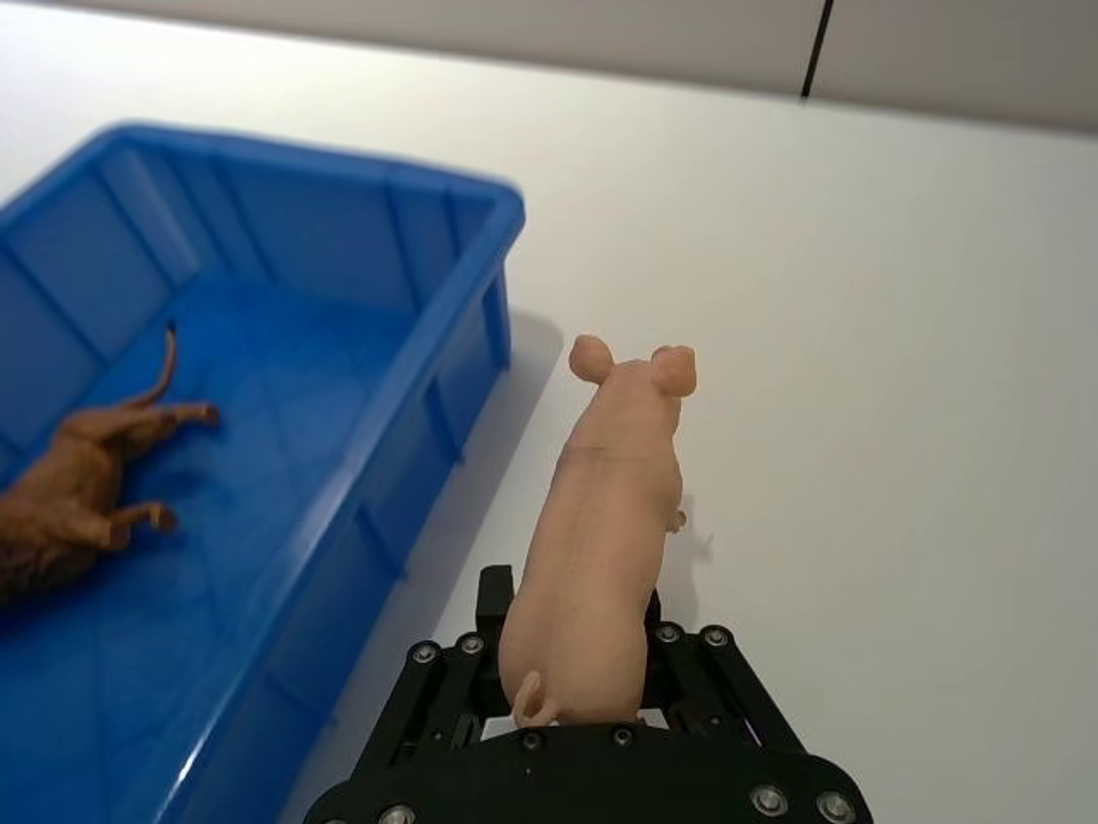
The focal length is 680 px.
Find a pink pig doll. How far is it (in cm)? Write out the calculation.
Location: (603, 533)
Edge pixels: (539, 520), (662, 550)
Size in the image = sqrt((662 - 539)^2 + (550 - 520)^2) = 127 px
Actual size ≈ 2.7 cm
Depth = focal length * actual size / size in the image = 680 * 2.7 / 127 = 14.5 cm
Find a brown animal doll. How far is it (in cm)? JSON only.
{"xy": [78, 488], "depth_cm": 21.6}
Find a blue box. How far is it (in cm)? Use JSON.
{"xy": [342, 165], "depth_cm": 24.5}
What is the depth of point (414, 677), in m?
0.14
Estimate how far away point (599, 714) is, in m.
0.12
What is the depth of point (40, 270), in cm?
24.4
